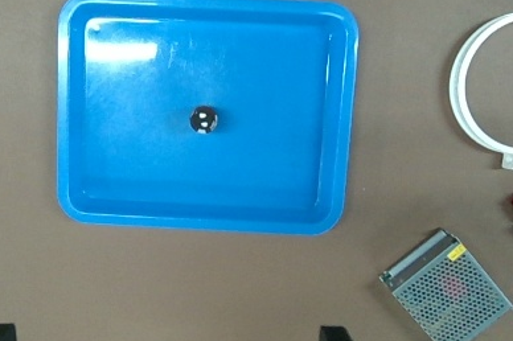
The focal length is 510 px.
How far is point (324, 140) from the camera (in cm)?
60.6
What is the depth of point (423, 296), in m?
0.60
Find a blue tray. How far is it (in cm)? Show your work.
Pixel: (144, 58)
Edges: (59, 106), (351, 119)
Apparent size = sqrt((351 - 59)^2 + (119 - 106)^2) = 292 px
Actual size ≈ 33.3 cm
Depth = focal length * actual size / apparent size = 510 * 33.3 / 292 = 58.2 cm
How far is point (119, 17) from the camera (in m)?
0.59
